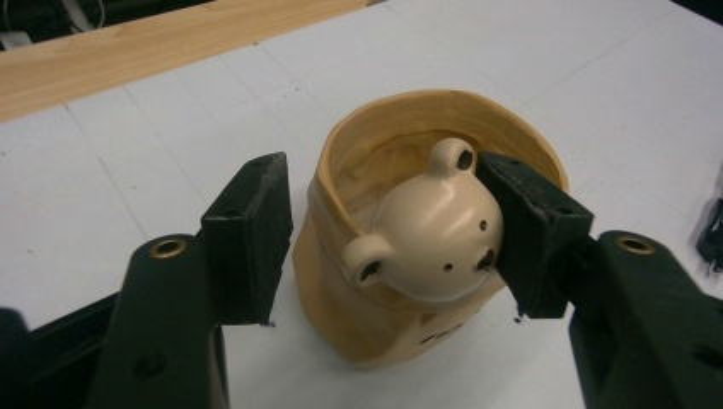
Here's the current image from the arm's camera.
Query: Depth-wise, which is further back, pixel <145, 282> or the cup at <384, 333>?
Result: That would be the cup at <384, 333>.
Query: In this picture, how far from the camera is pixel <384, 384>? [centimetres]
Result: Depth: 14.4 centimetres.
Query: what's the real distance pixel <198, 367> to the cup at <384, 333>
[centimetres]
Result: The distance is about 7.7 centimetres.
